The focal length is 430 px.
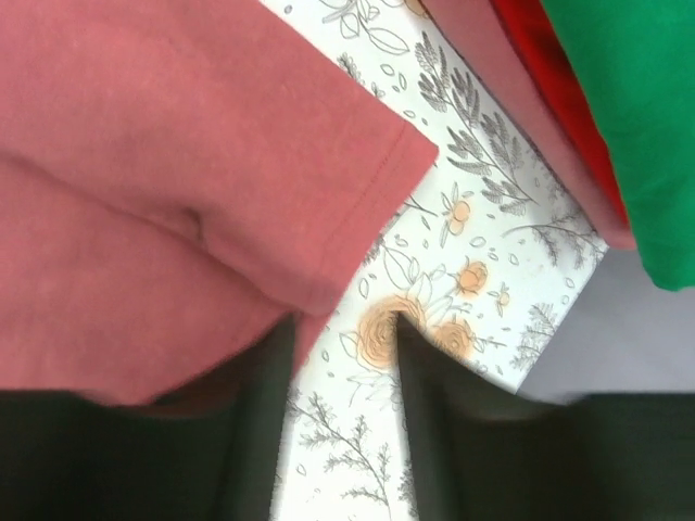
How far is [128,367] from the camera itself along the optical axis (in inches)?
6.39

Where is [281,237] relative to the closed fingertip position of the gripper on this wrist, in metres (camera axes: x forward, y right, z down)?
(0.016, -0.024, -0.030)

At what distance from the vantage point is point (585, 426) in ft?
0.108

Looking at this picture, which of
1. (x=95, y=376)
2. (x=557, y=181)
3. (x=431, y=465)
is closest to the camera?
(x=431, y=465)

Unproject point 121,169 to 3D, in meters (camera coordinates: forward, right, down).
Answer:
(0.135, -0.072, -0.030)

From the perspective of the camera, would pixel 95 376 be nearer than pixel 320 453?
Yes

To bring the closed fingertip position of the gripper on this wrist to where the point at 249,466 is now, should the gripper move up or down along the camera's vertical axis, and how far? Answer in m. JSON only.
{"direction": "down", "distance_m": 0.017}

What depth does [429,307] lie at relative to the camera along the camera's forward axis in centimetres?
22.3

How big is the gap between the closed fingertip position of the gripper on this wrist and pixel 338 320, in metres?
0.052

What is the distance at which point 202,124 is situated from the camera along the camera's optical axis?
14.7 centimetres

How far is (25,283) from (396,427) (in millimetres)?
183

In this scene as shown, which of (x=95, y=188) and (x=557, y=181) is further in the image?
(x=557, y=181)

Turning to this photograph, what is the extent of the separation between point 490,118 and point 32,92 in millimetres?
188

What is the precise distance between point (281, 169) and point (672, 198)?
0.154 metres

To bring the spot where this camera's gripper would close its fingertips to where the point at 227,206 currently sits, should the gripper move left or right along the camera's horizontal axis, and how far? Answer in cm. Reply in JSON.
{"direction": "left", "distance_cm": 4.1}

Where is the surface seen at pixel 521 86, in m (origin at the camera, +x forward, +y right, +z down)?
(0.189, 0.078, -0.080)

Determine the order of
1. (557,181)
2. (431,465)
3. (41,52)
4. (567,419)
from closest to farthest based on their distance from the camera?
1. (567,419)
2. (431,465)
3. (41,52)
4. (557,181)

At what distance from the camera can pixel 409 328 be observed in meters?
0.124

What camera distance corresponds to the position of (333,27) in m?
0.168

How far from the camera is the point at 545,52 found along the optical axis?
6.53 inches

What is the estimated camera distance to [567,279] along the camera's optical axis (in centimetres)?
26.9

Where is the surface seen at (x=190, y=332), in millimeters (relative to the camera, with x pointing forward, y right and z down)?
(170, -63, 27)

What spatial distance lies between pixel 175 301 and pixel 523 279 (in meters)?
0.191

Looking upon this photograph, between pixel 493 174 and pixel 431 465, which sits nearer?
pixel 431 465

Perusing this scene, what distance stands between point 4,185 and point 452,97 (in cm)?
17.9

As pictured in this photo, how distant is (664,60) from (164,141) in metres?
0.164

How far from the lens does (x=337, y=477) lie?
0.731 feet
